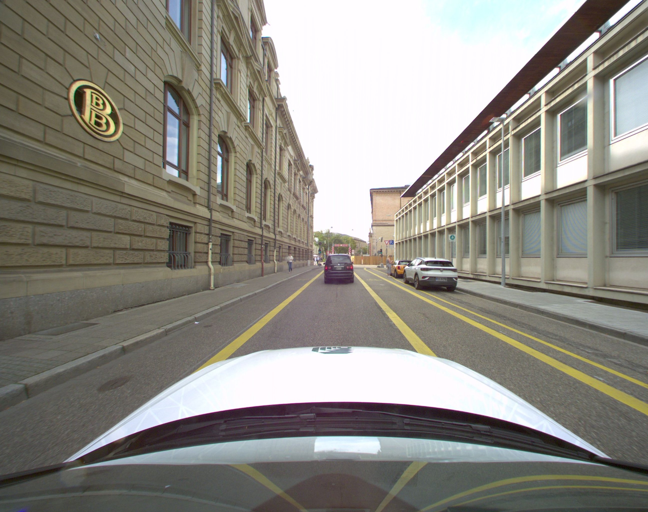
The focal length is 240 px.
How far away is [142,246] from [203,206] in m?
3.72

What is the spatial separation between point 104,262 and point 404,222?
106 ft

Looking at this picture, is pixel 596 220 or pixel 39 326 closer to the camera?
pixel 39 326

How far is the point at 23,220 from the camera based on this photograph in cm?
429

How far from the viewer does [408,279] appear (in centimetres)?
1395

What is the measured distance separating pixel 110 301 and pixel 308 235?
37.2 metres

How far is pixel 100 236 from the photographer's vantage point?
18.6 feet

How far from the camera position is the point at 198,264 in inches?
385

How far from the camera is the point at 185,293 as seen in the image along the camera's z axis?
28.8 ft

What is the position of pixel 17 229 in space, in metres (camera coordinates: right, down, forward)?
(-5.40, -0.43, 4.21)

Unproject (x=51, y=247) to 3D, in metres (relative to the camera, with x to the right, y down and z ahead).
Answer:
(-5.46, -0.14, 4.78)

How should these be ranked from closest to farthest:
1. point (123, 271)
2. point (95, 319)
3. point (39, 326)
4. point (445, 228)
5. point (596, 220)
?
1. point (39, 326)
2. point (95, 319)
3. point (123, 271)
4. point (596, 220)
5. point (445, 228)

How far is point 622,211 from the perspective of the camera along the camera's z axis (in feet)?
27.5

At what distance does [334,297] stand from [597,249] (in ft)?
30.2

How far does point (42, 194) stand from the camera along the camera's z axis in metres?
4.60

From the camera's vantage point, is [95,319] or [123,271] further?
[123,271]

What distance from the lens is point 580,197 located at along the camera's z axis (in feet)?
29.7

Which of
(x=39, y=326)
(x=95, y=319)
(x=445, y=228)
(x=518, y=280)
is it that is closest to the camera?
(x=39, y=326)

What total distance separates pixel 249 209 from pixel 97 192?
11.0 m

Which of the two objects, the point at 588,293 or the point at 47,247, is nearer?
the point at 47,247

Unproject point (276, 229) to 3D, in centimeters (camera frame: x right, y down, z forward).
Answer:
(-476, -227, 2219)

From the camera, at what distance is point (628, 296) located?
23.8 feet

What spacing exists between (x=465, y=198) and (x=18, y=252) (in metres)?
21.0
